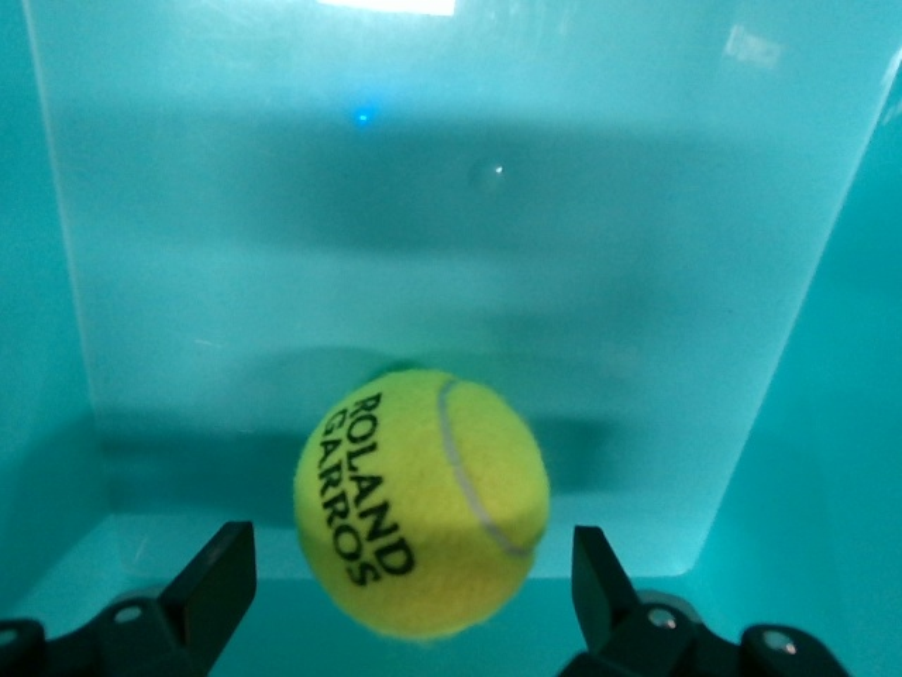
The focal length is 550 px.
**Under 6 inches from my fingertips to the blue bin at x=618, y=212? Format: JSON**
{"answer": true}

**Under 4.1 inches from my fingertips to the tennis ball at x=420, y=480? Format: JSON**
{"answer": true}

